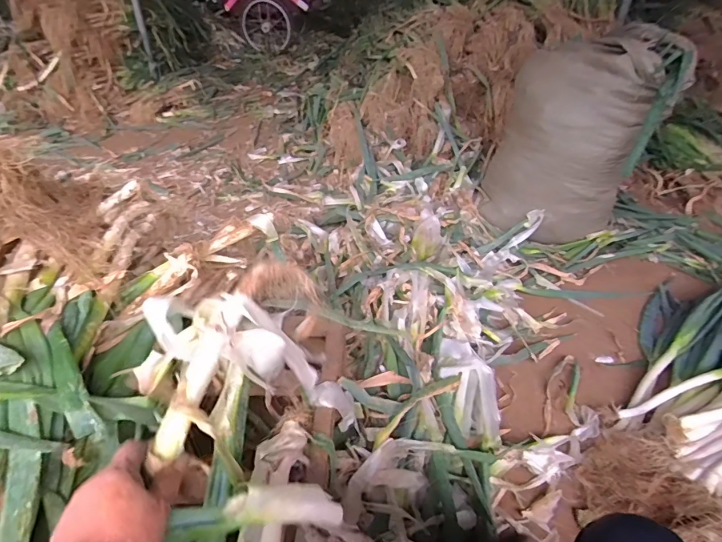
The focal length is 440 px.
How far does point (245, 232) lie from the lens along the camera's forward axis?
896mm

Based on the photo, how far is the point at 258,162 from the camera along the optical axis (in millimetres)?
2162

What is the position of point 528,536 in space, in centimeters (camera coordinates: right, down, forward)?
(31.2, 49.6, 81.6)

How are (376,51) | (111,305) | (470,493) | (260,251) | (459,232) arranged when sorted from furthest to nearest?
(376,51)
(459,232)
(260,251)
(470,493)
(111,305)

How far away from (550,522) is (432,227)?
972 mm

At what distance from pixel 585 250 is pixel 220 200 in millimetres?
1446

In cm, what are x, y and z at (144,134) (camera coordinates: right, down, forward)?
(-124.3, -78.3, 251.1)

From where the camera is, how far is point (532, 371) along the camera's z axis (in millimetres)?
1127

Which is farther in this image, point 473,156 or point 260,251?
point 473,156

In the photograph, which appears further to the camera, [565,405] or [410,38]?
[410,38]

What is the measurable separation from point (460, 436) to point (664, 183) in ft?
5.645

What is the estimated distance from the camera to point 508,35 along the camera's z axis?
1.909 metres

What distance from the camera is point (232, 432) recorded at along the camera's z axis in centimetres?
49.2

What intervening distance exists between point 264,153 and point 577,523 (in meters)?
2.034

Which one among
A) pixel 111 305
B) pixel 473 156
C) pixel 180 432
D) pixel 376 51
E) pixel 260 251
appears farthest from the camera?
pixel 376 51

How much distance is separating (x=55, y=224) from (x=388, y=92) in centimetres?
163.4

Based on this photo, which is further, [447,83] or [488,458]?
[447,83]

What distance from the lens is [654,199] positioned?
6.189ft

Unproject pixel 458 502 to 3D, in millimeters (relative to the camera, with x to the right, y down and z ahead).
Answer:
(192, 456, 860)

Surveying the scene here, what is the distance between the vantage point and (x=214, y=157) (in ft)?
7.392

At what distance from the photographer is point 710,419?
0.888 meters

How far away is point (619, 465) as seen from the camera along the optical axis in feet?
2.906

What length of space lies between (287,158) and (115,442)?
1.830 metres
